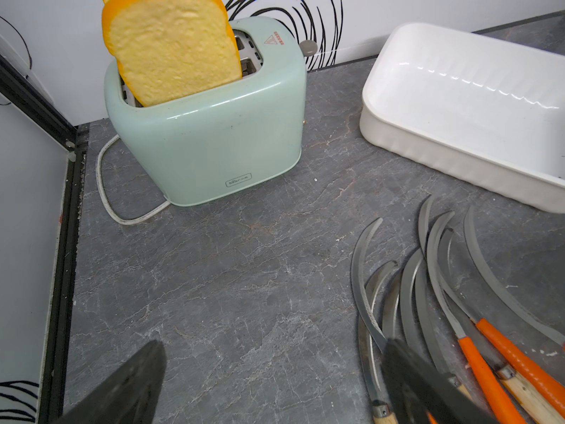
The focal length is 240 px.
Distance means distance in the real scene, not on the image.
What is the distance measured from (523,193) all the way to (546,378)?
212 millimetres

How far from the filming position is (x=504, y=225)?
0.36 m

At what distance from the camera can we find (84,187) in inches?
15.64

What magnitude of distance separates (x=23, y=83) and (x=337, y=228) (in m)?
0.55

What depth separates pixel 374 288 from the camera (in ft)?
1.03

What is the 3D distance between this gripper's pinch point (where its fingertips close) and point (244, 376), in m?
0.23

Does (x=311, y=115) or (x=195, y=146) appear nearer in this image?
(x=195, y=146)

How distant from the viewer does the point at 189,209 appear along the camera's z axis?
36.5 cm

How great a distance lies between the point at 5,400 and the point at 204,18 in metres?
0.46

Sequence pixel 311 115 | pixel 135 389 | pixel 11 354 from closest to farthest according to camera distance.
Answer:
pixel 135 389, pixel 11 354, pixel 311 115

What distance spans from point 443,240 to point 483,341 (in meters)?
0.12

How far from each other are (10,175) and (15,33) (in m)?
0.20

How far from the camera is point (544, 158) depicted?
40.1cm

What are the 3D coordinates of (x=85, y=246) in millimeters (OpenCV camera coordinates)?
(-294, 48, 340)

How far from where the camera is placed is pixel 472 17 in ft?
1.82

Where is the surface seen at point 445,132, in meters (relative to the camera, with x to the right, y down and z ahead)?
(0.281, -0.129, 0.424)

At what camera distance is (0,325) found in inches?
11.15

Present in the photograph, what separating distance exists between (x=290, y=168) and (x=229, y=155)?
0.378ft

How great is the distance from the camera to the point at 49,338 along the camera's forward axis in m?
0.33

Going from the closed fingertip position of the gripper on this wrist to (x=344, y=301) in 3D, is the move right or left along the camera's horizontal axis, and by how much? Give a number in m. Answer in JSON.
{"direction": "right", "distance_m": 0.083}

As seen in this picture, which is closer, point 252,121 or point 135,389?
point 135,389

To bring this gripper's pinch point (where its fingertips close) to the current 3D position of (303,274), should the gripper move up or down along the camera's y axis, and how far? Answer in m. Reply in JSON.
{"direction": "down", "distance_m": 0.029}

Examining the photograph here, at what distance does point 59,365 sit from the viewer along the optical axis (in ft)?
0.98

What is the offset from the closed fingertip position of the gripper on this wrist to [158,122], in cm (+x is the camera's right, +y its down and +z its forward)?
(-11.9, -13.3, 13.4)

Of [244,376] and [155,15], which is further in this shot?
[244,376]

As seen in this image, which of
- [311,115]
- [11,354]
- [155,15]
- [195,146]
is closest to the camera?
[155,15]

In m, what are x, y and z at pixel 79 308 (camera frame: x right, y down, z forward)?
(-0.272, 0.121, 0.305)
